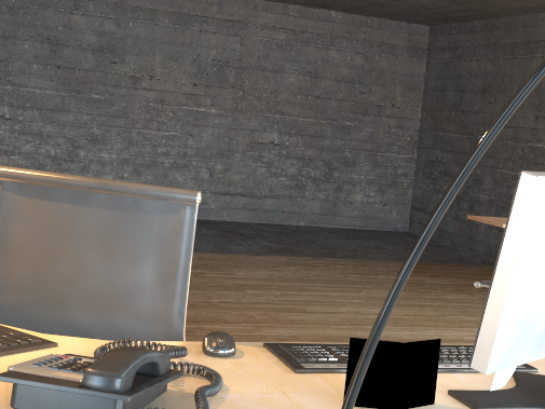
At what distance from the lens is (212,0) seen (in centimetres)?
1080

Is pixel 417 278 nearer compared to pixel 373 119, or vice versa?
pixel 417 278

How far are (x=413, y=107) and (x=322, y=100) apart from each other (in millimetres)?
1232

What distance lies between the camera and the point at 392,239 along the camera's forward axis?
1099 cm

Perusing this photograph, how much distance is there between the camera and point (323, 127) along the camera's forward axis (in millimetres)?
11400

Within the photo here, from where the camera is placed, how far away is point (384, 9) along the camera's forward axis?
10.5 m

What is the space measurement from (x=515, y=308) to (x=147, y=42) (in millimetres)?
9567

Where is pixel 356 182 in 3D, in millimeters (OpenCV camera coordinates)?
(1027, -263, 11624)

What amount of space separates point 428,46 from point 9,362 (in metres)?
10.6

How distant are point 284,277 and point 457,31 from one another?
508 centimetres

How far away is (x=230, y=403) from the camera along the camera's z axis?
4.82ft

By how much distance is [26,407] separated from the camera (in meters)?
1.34

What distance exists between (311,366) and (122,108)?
9219mm

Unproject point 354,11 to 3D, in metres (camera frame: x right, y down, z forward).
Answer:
(0.96, -2.27, 11.04)

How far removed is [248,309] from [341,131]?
588 cm

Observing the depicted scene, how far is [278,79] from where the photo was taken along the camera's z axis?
11161 millimetres

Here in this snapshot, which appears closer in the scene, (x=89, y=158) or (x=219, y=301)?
(x=219, y=301)

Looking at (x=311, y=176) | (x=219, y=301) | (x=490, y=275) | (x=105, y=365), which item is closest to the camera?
(x=105, y=365)

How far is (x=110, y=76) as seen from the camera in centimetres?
1056

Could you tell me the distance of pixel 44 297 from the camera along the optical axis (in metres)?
1.92

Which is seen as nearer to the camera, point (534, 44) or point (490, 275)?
point (490, 275)

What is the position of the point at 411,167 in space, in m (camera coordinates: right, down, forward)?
(1.74, -0.45, 11.83)

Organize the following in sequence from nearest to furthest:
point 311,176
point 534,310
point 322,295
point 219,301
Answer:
point 534,310 < point 219,301 < point 322,295 < point 311,176
